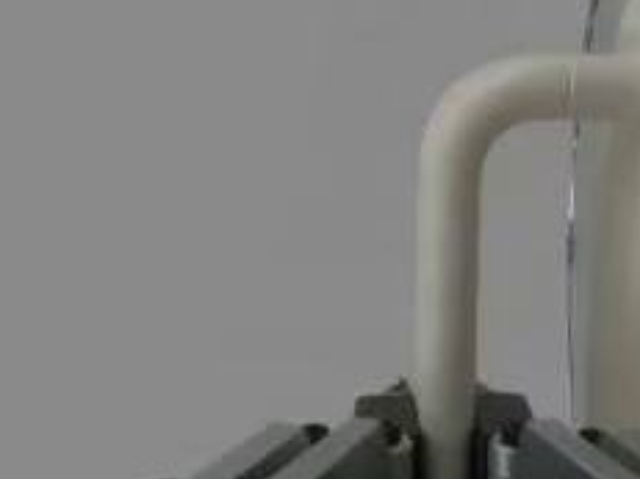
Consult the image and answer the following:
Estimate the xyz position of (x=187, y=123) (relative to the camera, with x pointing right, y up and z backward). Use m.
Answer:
(-0.080, 0.072, -0.566)

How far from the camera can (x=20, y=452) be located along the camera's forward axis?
61.9 cm

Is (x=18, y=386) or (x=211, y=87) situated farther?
(x=18, y=386)

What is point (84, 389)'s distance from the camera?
607 millimetres

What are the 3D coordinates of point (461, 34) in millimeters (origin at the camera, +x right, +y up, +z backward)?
(86, 124, -539)

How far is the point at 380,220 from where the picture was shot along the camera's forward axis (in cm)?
56.8

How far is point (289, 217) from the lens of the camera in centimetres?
57.3

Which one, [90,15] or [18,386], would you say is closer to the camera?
[90,15]

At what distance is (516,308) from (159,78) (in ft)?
0.869

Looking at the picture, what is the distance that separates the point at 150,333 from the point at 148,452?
0.262ft

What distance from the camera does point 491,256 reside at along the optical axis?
57.2 cm

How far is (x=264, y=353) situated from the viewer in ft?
1.942

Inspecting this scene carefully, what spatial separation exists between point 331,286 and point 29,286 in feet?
0.624

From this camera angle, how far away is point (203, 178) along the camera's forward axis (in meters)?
0.573

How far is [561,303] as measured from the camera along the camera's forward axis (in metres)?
0.566

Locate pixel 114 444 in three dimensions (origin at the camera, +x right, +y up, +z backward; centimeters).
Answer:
(-13.1, -13.1, -61.4)

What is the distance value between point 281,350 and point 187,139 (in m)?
0.145

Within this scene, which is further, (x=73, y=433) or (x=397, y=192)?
(x=73, y=433)

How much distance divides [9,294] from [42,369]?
52 mm

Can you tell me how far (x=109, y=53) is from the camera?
56.1 cm
